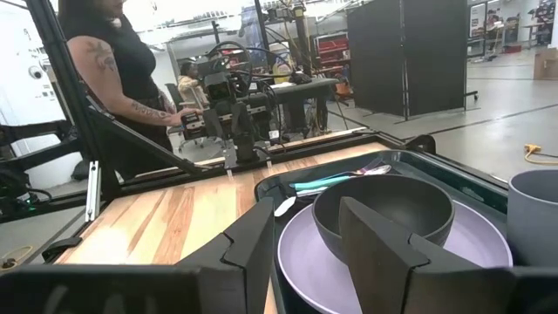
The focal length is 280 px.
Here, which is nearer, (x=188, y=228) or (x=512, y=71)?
(x=188, y=228)

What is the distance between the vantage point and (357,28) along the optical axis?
4.635 m

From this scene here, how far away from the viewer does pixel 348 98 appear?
539.9 cm

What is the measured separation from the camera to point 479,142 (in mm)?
3192

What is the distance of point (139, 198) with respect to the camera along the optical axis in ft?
2.324

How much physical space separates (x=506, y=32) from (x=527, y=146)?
3.148 m

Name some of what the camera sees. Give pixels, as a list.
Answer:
- person [113, 78]

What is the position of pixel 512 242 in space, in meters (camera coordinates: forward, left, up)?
(0.312, -0.259, -0.093)

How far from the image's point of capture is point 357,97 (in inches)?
204.45

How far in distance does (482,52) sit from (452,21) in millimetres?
1690

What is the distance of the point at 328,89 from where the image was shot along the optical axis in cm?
138.2

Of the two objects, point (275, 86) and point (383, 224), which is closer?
point (383, 224)

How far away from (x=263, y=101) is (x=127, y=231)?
1.250ft

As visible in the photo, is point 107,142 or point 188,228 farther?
point 107,142

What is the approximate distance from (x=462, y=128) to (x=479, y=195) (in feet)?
12.815

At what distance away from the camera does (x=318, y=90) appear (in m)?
1.359

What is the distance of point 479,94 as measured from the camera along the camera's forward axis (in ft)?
16.702

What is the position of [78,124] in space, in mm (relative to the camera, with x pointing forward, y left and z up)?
(681, 490, 84)
